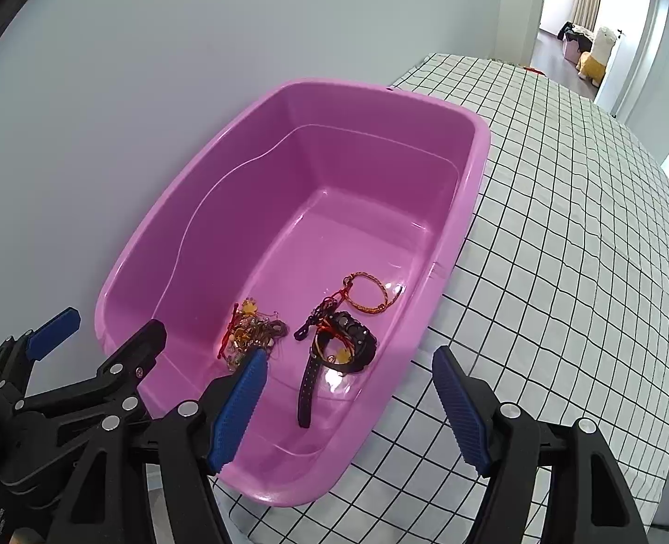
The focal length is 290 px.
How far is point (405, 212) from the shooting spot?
1.237 ft

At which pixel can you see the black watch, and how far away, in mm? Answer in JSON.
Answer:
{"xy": [344, 340], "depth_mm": 300}

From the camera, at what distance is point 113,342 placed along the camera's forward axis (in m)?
0.182

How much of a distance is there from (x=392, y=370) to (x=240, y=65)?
34.2 cm

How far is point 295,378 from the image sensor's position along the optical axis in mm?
316

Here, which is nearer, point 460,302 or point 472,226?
point 460,302

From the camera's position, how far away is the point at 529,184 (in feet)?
1.269

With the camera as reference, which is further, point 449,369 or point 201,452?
point 449,369

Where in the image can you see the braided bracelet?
[368, 292]

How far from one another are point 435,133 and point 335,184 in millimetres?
185

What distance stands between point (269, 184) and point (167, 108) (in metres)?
0.161

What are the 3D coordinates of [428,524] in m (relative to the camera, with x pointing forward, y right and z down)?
(0.218, 0.103, 0.287)

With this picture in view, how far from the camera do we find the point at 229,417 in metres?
0.076

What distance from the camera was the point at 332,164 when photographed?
374mm

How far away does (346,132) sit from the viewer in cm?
31.4

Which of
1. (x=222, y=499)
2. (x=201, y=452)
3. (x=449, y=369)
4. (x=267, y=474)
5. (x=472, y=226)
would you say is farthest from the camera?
(x=472, y=226)

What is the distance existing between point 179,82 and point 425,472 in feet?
1.599

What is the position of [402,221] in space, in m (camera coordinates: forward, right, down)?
(0.381, 0.093, -0.069)

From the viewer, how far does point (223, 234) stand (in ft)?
1.011
